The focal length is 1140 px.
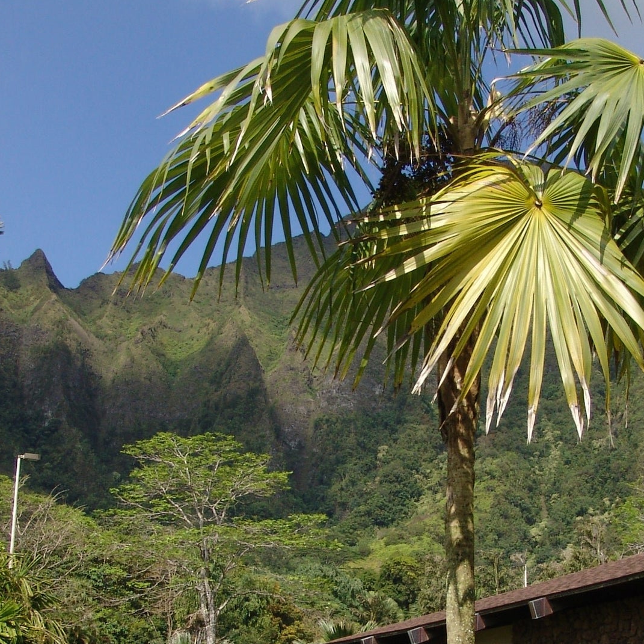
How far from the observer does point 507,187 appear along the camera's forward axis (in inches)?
215

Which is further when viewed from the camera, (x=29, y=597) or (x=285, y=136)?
(x=29, y=597)

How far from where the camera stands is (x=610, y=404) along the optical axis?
17.7 ft

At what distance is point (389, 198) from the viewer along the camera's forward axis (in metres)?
6.19

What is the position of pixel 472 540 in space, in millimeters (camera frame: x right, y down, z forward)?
(790, 1140, 5923)

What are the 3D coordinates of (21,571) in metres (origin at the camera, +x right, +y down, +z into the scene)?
(-5.03, 4.18, 19.45)

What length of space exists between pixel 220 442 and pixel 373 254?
44156 mm

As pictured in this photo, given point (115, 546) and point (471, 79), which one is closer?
point (471, 79)

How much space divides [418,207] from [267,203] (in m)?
1.07

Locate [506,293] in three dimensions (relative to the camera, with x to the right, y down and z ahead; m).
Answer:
(0.82, -0.13, 5.05)

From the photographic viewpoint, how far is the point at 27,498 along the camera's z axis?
5524 centimetres

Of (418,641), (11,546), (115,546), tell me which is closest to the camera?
(418,641)

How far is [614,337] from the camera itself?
253 inches

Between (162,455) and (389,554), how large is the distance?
3410cm

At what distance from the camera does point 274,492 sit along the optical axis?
164 feet

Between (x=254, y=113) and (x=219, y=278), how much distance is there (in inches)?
41.8

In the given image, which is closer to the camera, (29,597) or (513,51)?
(513,51)

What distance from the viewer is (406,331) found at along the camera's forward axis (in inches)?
263

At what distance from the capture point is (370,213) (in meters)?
6.02

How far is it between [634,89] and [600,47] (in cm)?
33

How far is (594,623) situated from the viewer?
18.5m

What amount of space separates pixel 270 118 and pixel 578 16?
2.05 metres

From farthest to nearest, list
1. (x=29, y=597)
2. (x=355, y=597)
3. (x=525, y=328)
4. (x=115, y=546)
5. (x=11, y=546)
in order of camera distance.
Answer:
(x=355, y=597)
(x=115, y=546)
(x=11, y=546)
(x=29, y=597)
(x=525, y=328)
